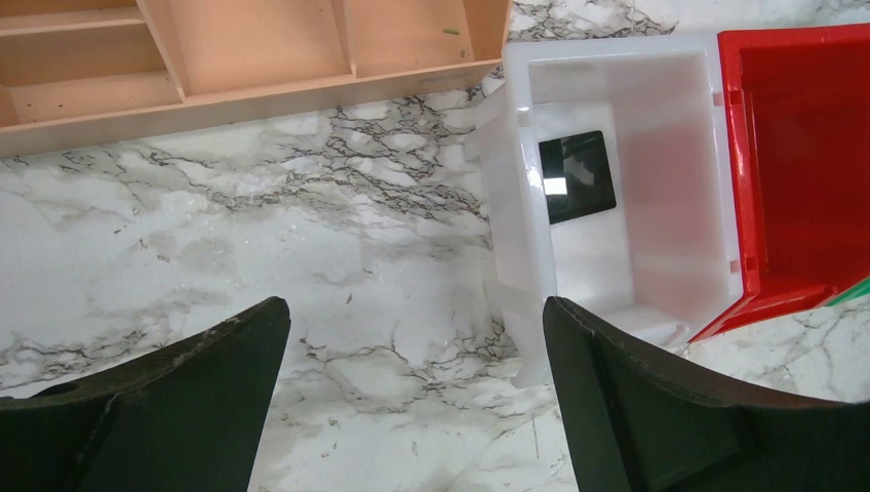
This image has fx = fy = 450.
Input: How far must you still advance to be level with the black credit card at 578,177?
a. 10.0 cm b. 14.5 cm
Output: b
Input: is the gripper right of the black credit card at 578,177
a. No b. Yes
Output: a
